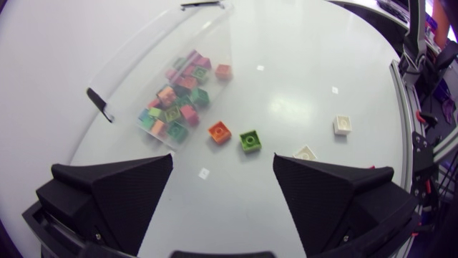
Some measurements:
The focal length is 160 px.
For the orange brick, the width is 3 cm.
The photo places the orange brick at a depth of 30 cm.
